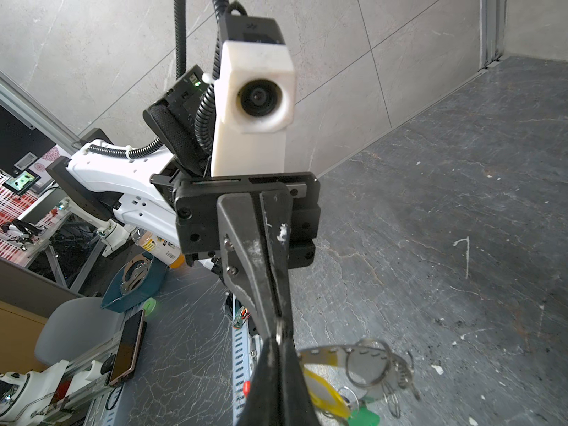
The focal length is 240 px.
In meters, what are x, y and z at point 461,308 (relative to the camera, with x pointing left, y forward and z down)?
(-0.246, 0.335, 0.124)

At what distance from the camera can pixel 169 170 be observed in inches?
10.97

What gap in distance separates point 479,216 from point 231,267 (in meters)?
0.431

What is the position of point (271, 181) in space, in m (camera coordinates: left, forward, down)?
(0.009, 0.165, -0.020)

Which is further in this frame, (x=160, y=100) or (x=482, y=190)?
(x=482, y=190)

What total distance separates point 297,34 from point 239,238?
600mm

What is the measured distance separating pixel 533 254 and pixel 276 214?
0.400 m

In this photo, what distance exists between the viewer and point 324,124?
27.25 inches

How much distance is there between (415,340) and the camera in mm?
340

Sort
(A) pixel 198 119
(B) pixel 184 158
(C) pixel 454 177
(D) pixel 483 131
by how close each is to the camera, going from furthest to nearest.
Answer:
(D) pixel 483 131
(C) pixel 454 177
(B) pixel 184 158
(A) pixel 198 119

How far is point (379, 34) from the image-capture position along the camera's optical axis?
1.950 feet

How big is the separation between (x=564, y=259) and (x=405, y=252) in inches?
7.24

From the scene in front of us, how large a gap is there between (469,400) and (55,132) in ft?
2.923

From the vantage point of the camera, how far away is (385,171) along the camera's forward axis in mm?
571

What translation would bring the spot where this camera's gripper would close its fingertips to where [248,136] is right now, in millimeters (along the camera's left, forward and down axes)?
(17, 39, -91)

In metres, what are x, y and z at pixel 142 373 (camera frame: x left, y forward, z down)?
(0.346, 0.573, 0.366)

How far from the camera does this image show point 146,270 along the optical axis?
789 mm

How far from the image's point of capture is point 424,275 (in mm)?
386

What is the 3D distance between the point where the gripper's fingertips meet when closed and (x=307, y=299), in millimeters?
392

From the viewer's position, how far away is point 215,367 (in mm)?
478

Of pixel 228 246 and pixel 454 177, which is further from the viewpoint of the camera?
pixel 454 177

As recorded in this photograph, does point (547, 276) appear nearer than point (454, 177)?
Yes

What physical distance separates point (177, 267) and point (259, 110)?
0.785 metres

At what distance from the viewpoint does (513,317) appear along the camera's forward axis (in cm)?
30.4

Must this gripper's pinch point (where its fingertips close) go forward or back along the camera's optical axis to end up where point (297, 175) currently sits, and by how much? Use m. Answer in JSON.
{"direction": "forward", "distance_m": 0.080}

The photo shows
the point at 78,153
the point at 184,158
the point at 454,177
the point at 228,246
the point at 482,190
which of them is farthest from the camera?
the point at 454,177

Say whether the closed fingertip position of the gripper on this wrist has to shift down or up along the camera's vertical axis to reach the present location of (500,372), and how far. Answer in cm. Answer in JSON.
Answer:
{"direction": "down", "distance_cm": 12.2}
